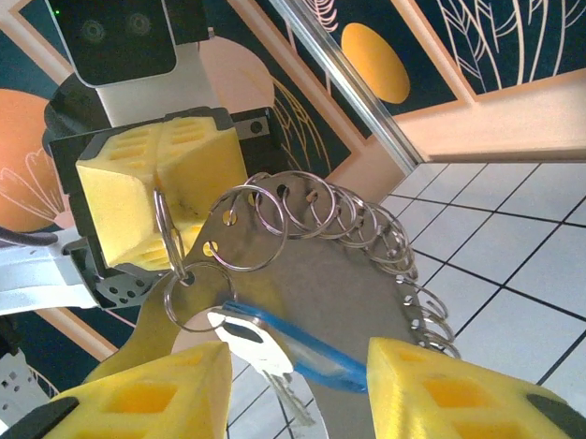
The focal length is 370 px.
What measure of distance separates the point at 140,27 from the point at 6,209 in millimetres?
713

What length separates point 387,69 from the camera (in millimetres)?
690

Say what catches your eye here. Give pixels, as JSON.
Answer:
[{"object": "keyring", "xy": [366, 228]}, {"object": "blue-headed key", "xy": [293, 354]}]

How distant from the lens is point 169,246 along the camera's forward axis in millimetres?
99

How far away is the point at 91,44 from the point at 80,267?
0.18m

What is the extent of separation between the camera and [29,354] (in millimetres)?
729

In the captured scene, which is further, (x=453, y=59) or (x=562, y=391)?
(x=453, y=59)

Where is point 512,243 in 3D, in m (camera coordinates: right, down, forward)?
(0.265, 0.029, 0.445)

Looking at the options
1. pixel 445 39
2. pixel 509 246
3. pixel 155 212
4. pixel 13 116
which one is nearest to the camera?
pixel 155 212

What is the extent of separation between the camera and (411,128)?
78.3 cm

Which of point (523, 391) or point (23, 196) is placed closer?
point (523, 391)

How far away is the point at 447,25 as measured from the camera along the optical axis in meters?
0.50

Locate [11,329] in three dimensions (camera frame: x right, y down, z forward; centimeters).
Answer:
(-30.7, 11.9, 39.6)

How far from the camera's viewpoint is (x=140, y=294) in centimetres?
26.9

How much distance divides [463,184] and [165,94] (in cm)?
56.2

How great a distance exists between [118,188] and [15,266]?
0.839 ft

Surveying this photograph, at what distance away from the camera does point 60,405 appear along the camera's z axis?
0.202 feet

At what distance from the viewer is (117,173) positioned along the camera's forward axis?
101 mm
